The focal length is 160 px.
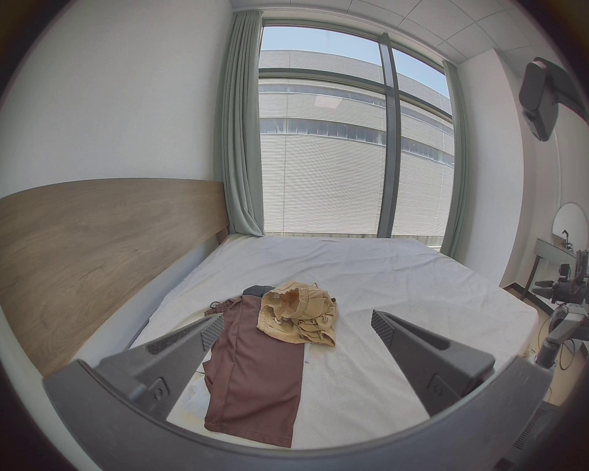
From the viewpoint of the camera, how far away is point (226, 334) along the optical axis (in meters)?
0.370

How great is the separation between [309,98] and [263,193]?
104.8cm

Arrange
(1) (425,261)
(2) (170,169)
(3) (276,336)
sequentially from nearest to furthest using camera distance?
(3) (276,336) < (2) (170,169) < (1) (425,261)

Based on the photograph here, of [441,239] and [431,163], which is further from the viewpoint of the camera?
[441,239]

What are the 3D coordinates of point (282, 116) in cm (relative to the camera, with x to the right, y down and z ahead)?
(-11.4, -111.5, 126.2)

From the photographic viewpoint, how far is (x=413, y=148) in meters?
1.343

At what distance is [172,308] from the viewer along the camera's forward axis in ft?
1.554

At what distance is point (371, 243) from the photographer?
1.340 meters

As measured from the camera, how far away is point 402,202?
148.8 centimetres

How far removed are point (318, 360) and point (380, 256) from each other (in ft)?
3.027

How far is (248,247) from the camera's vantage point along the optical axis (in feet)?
3.647

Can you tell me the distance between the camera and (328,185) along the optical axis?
1.487 metres

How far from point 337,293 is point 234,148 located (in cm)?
127.7

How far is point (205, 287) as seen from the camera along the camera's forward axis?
63.0 cm

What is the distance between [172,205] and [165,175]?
0.529 ft

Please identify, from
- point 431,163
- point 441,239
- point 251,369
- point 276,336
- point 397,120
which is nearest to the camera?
point 251,369

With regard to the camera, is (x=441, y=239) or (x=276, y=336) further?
(x=441, y=239)

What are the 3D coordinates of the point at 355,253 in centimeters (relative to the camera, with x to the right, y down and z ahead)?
(45.0, 12.7, 112.6)

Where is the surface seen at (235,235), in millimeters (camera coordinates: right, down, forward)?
(-521, -8, 1351)

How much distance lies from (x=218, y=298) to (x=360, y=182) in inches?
61.98

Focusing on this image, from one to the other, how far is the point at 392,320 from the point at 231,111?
5.107 feet

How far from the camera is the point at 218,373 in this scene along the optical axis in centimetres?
26.6

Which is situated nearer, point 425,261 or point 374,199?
point 425,261
